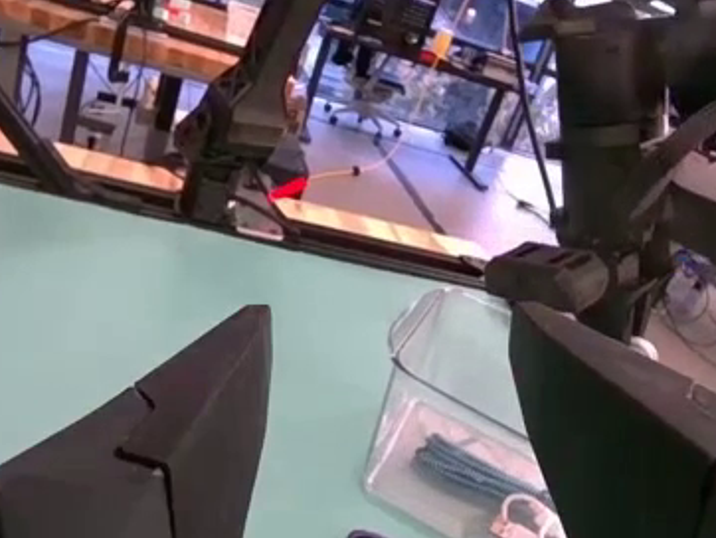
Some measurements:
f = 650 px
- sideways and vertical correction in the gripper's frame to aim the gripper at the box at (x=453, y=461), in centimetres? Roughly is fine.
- 6 centimetres right, 24 centimetres down.
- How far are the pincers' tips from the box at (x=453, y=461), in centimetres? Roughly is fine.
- Around 35 centimetres.
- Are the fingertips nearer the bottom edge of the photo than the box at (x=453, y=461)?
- No.
